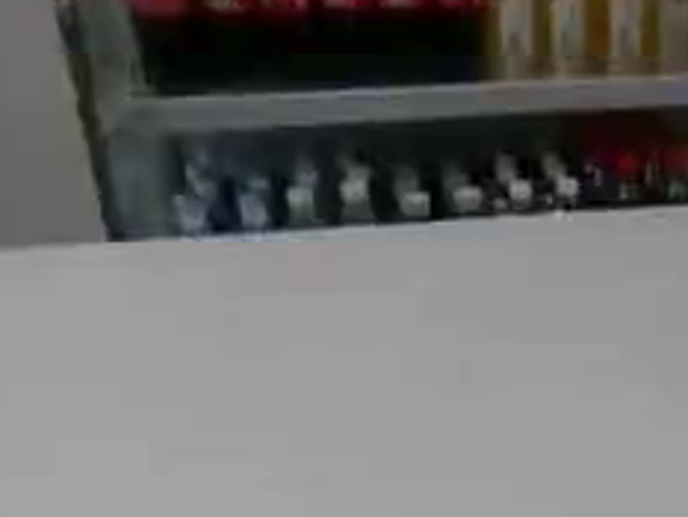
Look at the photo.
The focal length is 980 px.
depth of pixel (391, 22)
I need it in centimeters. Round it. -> 127 cm.
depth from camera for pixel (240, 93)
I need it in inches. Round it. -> 50 in.
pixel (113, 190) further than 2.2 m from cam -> No.
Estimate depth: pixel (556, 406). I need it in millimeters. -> 405 mm.
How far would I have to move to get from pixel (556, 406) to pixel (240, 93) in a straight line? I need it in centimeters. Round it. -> 94 cm.
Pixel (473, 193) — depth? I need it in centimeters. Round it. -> 135 cm.
